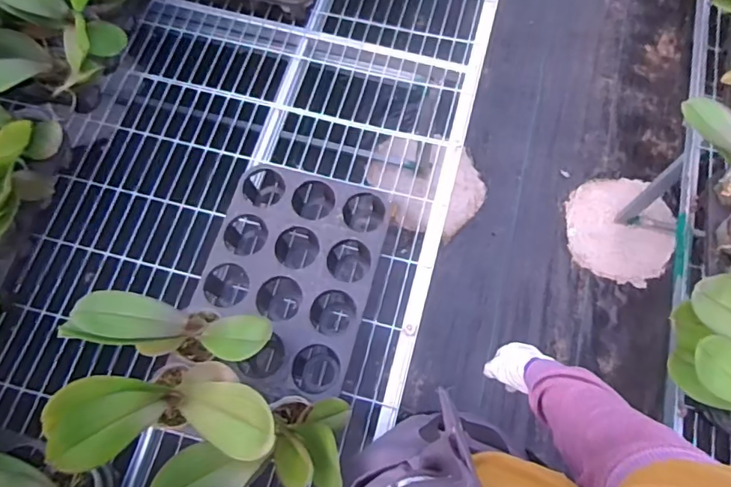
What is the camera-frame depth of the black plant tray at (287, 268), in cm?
91.7
